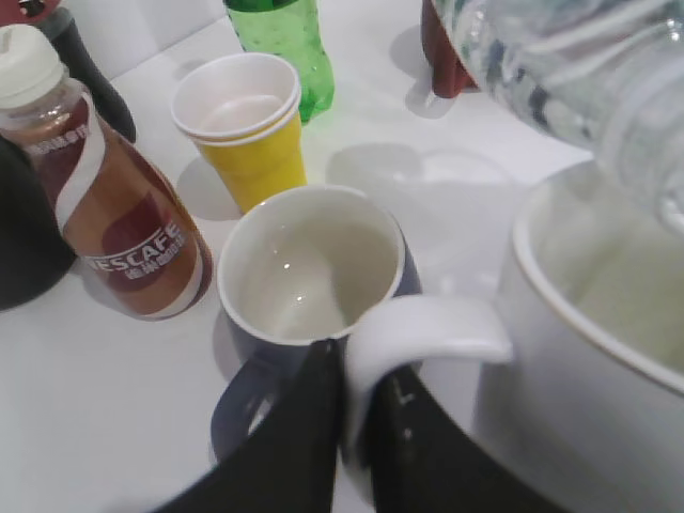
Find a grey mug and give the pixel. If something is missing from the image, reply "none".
(311, 267)

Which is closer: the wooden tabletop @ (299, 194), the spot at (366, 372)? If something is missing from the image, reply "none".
none

